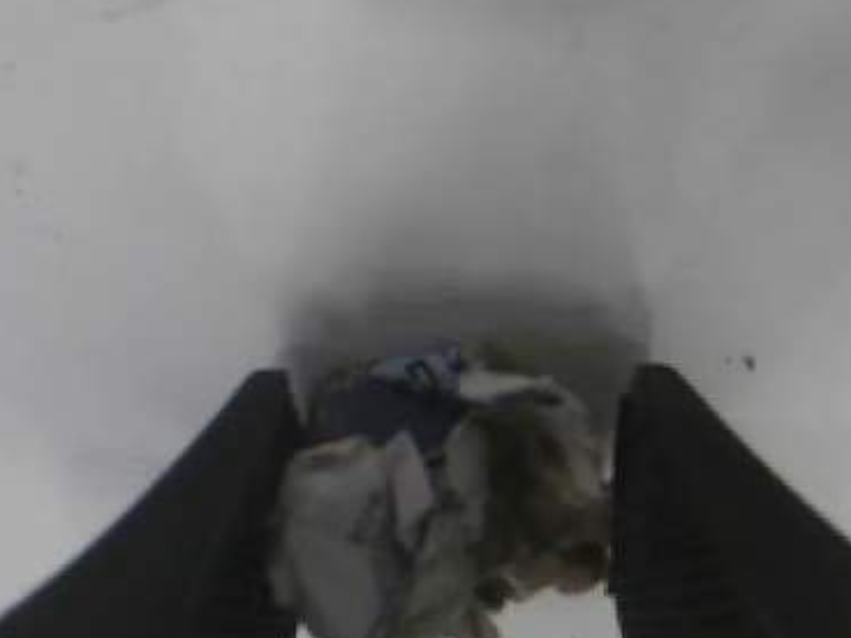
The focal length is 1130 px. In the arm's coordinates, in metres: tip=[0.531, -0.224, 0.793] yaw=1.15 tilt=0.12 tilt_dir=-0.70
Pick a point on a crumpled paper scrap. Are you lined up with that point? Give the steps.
Crumpled paper scrap: pixel (426, 521)
Where the gripper would land: (453, 401)
Error right in the image ≈ -0.002 m
Error up in the image ≈ 0.002 m
Image right, in the arm's axes = (cos(yaw), sin(yaw)) = (cos(1.15), sin(1.15)) = (0.408, 0.913)
Image up, in the arm's axes = (-sin(yaw), cos(yaw)) = (-0.913, 0.408)
Move = error right × image right + error up × image up = -0.002 × (0.408, 0.913) + 0.002 × (-0.913, 0.408) = (-0.003, -0.001) m
Goal = tip + move = (0.531, -0.224) + (-0.003, -0.001) = (0.528, -0.225) m
Length of the move = √((-0.003)² + (-0.001)²) = 0.003 m
Lined up (within 0.02 m)? 0.003 < 0.02, so yes
